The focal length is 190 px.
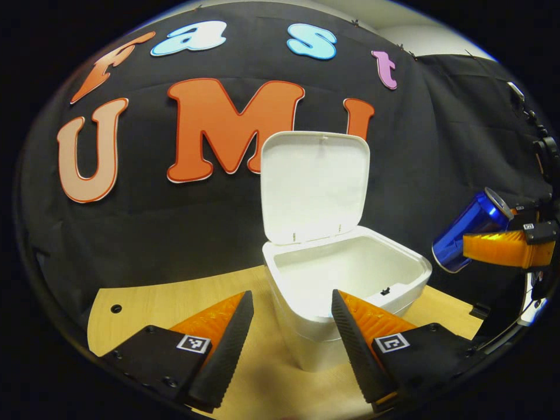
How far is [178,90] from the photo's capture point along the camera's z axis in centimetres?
30.8

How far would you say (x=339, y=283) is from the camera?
1.272 feet

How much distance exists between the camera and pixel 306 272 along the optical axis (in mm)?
347

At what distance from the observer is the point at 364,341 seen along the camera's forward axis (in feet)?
0.214

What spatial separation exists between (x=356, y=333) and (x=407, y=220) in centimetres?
68.7

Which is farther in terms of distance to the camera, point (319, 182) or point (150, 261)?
point (150, 261)

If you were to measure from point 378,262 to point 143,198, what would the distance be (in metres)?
0.578

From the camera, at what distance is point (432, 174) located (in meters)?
0.486

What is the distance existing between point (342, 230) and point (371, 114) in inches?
22.02

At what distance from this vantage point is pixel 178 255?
0.509 meters

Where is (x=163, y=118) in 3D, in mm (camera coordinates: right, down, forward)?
(-286, -252, 329)

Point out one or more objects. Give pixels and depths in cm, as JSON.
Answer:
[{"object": "open-lidded bin", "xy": [346, 280], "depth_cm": 38.2}]

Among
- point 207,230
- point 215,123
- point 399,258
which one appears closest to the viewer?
point 399,258

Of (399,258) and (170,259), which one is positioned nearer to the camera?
(399,258)

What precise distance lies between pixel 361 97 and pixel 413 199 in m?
0.475

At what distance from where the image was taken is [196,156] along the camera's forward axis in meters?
0.415

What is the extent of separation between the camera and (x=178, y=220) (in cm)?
46.4

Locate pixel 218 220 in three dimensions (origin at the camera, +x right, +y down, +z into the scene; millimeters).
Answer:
(-181, 35, 520)
